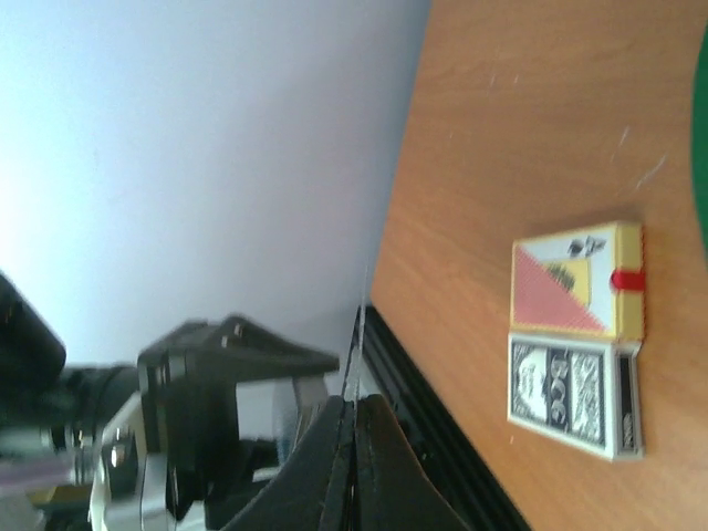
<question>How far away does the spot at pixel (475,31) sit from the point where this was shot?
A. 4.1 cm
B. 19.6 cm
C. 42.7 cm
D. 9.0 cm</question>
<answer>C</answer>
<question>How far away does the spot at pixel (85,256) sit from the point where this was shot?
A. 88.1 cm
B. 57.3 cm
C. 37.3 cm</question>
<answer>B</answer>
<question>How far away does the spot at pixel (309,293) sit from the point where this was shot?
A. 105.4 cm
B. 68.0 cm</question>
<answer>B</answer>
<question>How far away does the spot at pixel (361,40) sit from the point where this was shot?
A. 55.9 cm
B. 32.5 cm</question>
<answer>A</answer>
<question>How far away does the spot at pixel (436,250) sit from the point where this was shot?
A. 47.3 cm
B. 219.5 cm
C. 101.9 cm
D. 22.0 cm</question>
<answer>A</answer>
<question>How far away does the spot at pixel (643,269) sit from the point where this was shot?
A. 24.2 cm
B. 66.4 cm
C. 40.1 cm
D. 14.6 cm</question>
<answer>A</answer>
